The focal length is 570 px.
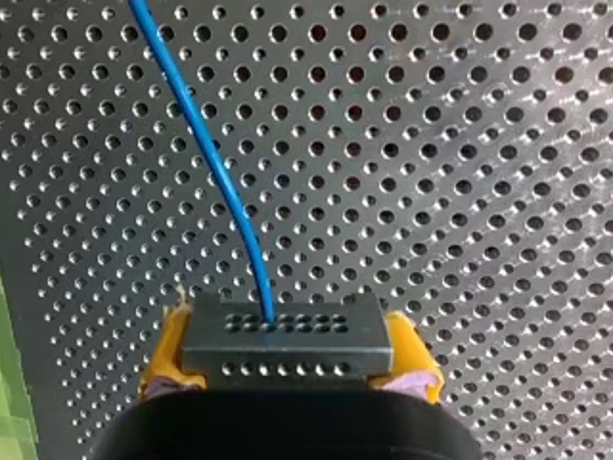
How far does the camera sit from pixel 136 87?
31.9 cm

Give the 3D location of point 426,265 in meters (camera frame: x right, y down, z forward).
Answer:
(0.071, 0.021, 0.347)

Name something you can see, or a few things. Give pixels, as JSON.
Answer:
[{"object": "dark grey connector", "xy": [286, 340]}]

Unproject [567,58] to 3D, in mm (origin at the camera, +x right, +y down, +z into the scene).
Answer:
(126, -82, 288)

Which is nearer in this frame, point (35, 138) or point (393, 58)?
point (393, 58)

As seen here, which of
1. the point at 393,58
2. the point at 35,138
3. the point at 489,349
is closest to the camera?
the point at 393,58

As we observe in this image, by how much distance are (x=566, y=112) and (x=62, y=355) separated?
0.364 meters

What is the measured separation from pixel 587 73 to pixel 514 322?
0.149 metres

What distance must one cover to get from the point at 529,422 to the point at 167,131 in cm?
30.0

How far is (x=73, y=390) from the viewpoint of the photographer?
0.431 meters

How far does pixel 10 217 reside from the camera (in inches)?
14.48

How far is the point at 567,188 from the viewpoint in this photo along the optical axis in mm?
317

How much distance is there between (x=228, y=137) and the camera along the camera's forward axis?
12.80 inches

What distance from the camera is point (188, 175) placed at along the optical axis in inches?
13.50

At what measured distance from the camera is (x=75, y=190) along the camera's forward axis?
355 millimetres

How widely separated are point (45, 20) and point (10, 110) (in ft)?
0.200

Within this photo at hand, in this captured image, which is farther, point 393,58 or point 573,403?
point 573,403

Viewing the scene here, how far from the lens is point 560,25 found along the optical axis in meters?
0.282
